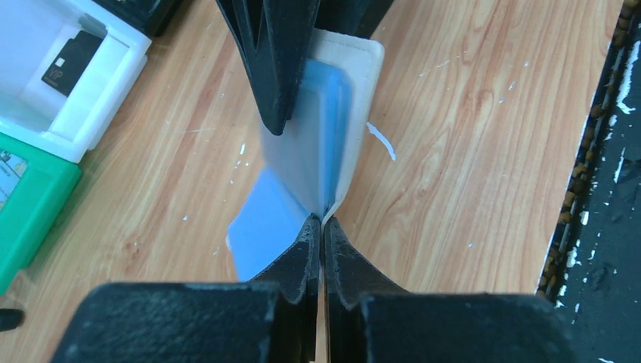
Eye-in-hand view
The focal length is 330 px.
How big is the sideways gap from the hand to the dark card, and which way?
left: 10.5 inches
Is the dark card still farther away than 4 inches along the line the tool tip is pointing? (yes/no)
yes
